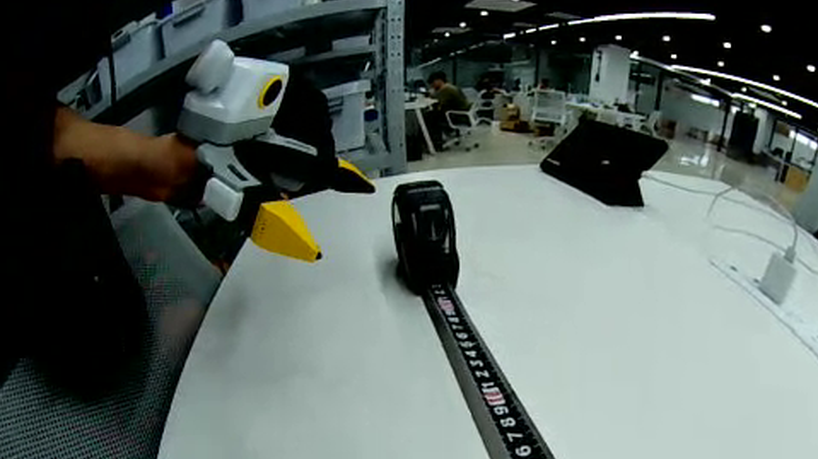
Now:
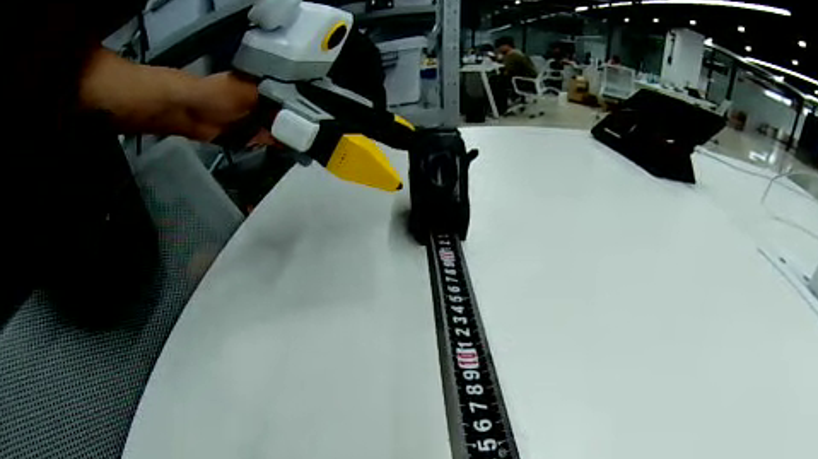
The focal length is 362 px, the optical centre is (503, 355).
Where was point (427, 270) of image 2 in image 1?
[429, 319]
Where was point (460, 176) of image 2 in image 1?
[449, 229]
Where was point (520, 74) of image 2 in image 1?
[453, 107]
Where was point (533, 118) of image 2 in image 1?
[470, 151]
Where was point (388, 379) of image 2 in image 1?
[420, 422]
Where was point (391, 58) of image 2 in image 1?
[337, 104]
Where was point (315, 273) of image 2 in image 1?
[315, 329]
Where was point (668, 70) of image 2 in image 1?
[596, 88]
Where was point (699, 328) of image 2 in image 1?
[672, 342]
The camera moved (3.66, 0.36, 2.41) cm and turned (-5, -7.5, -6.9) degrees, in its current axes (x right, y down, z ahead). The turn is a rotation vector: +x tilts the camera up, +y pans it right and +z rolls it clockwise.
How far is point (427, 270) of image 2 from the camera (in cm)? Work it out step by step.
In image 1: (429, 319)
Lens distortion: small
Corrected for the turn = (429, 319) rotated by (5, 7.5, 6.9) degrees = (483, 282)
Disparity in x = 483 − 427 = 56 px
Pixels from centre = 483 − 503 = -20 px
Depth = (focal length × move right − pixels from centre × move ahead) ÷ disparity = (362 × 3.66 − (-20) × 2.41) ÷ 56 = (1324.92 − (-48.2)) ÷ 56 = 1373.12 ÷ 56 = 24.5 cm
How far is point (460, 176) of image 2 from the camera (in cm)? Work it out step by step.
In image 1: (449, 229)
Lens distortion: too large to triangulate
Depth ≈ 24.3 cm
